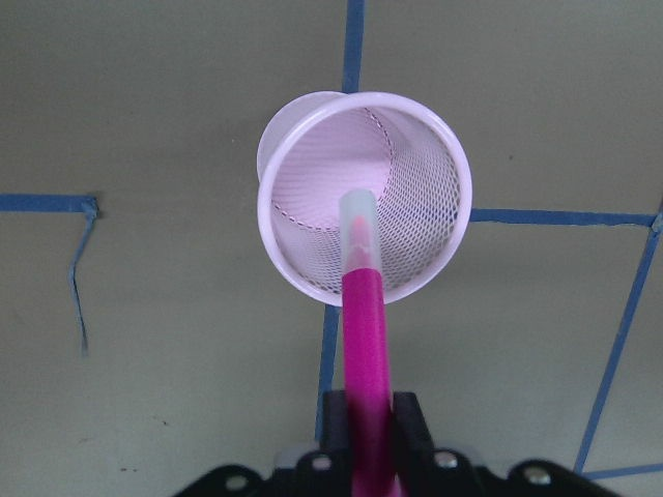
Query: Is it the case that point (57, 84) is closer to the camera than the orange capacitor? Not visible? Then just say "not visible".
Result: not visible
Query: Point to a pink pen. Not visible? Then just say "not visible".
Result: (364, 331)
